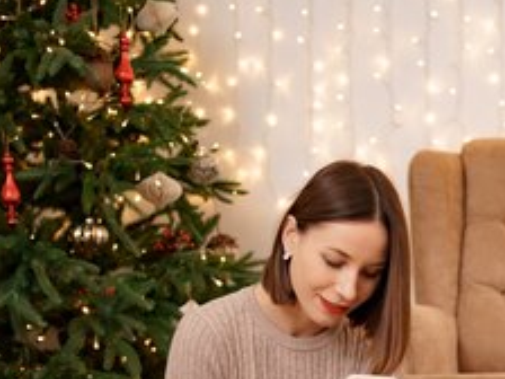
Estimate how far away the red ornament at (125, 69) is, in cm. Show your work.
Edge pixels: (121, 32), (126, 107)
Physical size ≈ 18.4 cm
Size in the image = sqrt((126 - 121)^2 + (107 - 32)^2) = 75 px
Focal length ≈ 1400 px
Distance from the camera = focal length * physical size / size in the image = 1400 * 18.4 / 75 = 343.5 cm
